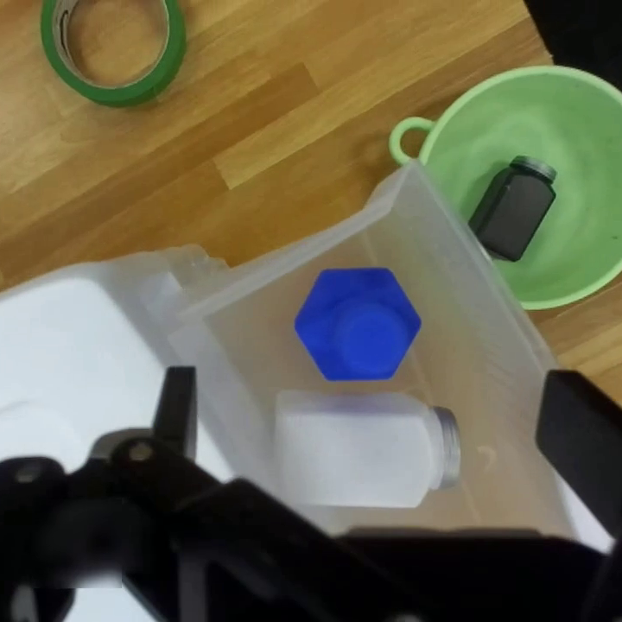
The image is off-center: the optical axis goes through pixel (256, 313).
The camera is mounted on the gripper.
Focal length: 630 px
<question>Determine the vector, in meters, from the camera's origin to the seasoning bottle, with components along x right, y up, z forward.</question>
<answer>(0.034, -0.049, 0.227)</answer>
